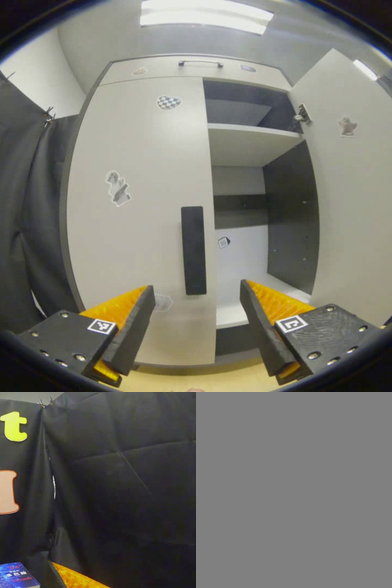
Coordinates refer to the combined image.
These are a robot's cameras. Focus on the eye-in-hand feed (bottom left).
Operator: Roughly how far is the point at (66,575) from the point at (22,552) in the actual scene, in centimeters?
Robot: 39.9 centimeters
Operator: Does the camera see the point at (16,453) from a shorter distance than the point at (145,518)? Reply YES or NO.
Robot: NO
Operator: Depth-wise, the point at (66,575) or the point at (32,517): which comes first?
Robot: the point at (66,575)
